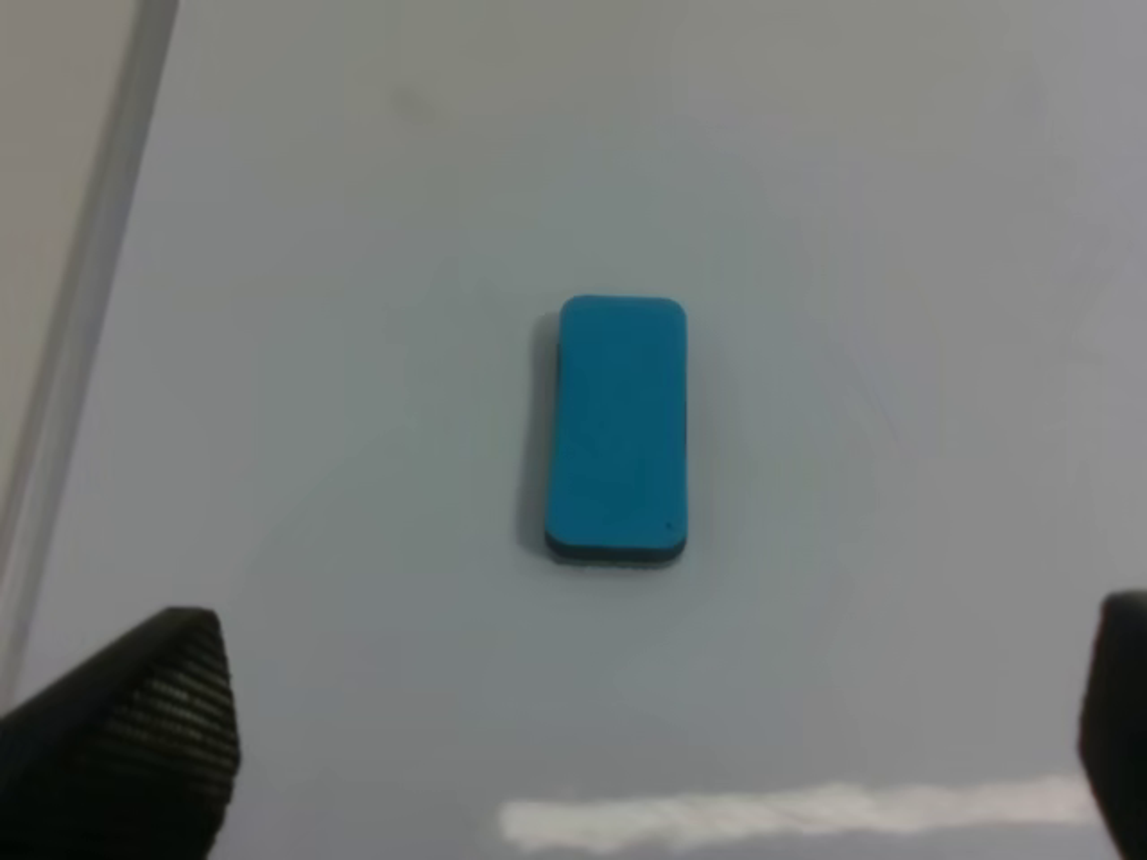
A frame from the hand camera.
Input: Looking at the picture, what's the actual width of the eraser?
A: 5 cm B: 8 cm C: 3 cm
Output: A
